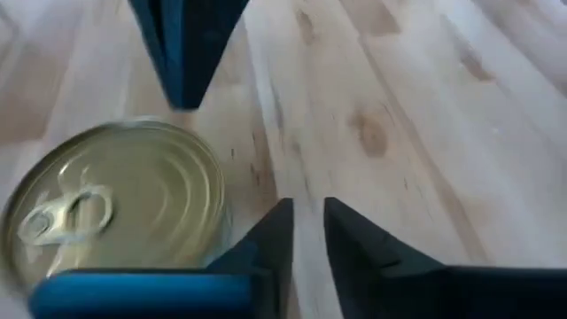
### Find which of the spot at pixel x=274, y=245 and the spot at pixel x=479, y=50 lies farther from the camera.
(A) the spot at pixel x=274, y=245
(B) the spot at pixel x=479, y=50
B

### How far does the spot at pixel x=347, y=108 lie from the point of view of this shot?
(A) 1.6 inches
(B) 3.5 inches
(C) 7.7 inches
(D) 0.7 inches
C

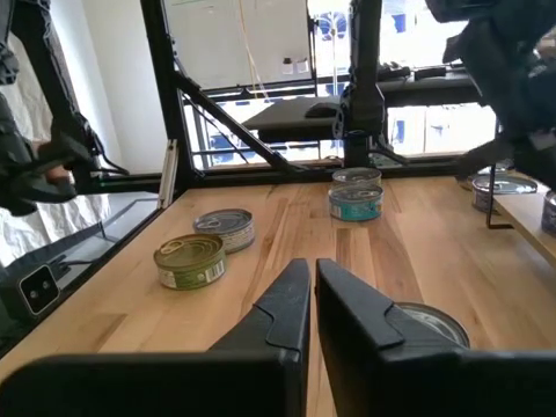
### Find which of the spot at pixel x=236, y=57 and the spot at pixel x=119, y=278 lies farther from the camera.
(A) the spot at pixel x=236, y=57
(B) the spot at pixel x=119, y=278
A

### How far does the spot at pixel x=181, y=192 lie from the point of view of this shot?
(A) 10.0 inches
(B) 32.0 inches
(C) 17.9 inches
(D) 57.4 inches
B

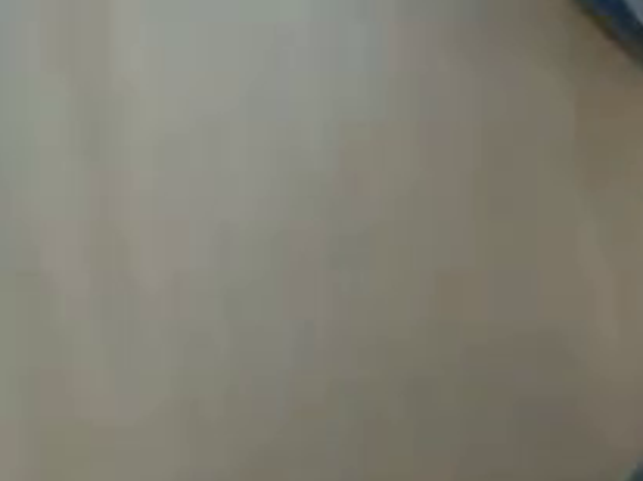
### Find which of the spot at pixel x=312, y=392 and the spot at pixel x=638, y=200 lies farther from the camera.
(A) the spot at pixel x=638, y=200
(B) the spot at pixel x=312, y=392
A

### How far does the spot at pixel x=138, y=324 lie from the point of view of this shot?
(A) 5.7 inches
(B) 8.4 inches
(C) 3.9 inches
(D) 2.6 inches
A

